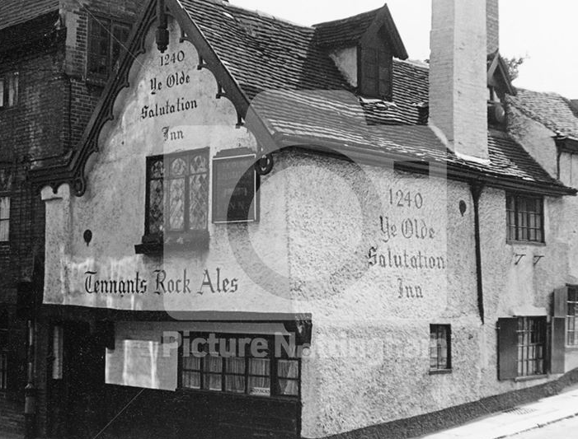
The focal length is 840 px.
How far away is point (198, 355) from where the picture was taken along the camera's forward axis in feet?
47.3

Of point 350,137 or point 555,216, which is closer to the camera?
point 350,137

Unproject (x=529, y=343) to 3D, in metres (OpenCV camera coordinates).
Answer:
(5.18, 2.66, 17.93)

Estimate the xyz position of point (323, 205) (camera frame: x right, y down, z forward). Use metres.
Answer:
(0.55, -0.22, 13.26)

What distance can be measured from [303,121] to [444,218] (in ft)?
12.2

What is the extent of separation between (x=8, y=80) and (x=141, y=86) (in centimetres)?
491

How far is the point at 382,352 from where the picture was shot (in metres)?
14.1

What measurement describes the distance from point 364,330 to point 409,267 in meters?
1.67

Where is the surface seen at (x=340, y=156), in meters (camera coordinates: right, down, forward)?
(0.84, -1.02, 13.47)

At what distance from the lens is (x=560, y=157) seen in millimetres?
19071

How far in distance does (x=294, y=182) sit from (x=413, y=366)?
13.7ft

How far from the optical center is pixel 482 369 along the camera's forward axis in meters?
16.2

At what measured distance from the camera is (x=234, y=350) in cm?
1390

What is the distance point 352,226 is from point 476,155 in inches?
174

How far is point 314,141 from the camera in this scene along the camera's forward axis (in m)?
12.9

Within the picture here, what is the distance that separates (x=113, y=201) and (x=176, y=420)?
4.24 m

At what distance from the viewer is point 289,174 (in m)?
12.9

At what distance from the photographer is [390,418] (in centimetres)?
1405

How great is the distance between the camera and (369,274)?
13.9 meters

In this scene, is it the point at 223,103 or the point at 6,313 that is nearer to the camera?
the point at 223,103

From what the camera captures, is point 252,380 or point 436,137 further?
point 436,137
